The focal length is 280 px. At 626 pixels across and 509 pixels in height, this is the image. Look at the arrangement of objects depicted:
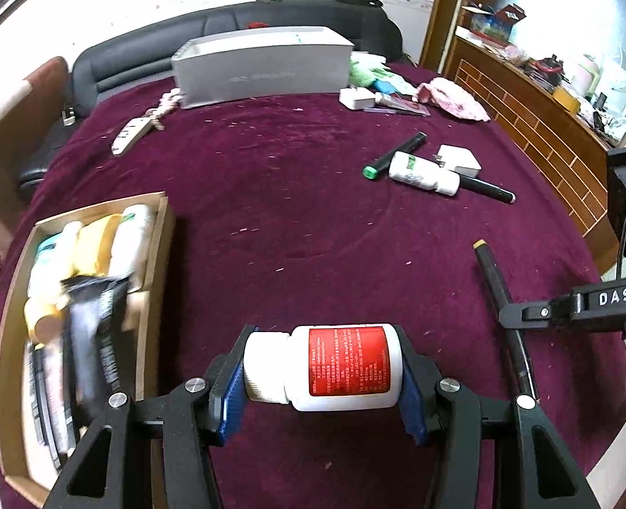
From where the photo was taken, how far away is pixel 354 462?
14.9 centimetres

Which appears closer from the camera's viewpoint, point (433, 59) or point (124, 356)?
point (124, 356)

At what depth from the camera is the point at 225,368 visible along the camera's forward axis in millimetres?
84

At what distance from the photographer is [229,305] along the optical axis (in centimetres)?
21.1

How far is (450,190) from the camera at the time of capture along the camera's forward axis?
0.915 feet

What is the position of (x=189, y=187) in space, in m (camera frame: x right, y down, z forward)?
(-0.140, -0.075, 0.281)

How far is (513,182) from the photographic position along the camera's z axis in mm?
334

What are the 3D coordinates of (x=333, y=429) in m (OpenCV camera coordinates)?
(0.014, 0.121, 0.163)

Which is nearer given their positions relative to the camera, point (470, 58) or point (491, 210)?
point (491, 210)

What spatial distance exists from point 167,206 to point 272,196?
0.108m

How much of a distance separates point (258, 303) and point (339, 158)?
0.202 m

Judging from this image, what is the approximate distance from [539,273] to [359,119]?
1.081ft

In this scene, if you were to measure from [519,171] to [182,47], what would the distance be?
2.076 ft

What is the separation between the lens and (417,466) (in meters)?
0.145

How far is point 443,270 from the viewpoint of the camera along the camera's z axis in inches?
9.43

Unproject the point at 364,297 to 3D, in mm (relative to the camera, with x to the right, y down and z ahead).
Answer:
(42, 35, 221)

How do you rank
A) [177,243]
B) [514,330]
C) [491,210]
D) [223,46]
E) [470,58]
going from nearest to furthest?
[514,330], [177,243], [491,210], [223,46], [470,58]

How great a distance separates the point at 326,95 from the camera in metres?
0.414

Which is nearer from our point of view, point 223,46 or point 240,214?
point 240,214

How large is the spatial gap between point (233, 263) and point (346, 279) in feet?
0.324

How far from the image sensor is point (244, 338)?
99 millimetres

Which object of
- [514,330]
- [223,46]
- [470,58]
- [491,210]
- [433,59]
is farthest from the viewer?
[433,59]

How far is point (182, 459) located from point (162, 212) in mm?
217
